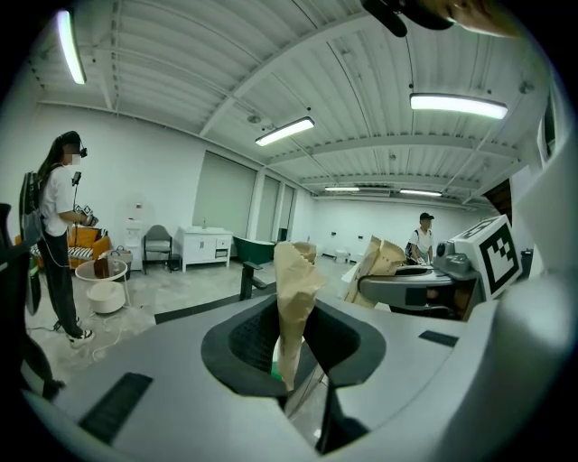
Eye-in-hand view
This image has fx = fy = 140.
- How far apart are point 181,148 and point 388,138 in real space, point to point? Measure in meters. Leave out the unit.
= 4.11
- From this vantage point, how far off is point 207,166? Measure in meters. Leave out the unit.
= 2.81
- Pick the nearer of point 216,251 and point 388,138.
= point 388,138
- Tell me the distance from the viewpoint to point 228,276. Measure in meters. Leave out the unit.
= 2.56
- Using depth, how far is point 214,116 from point 187,187? Measure in meters. Leave out the unit.
= 1.53
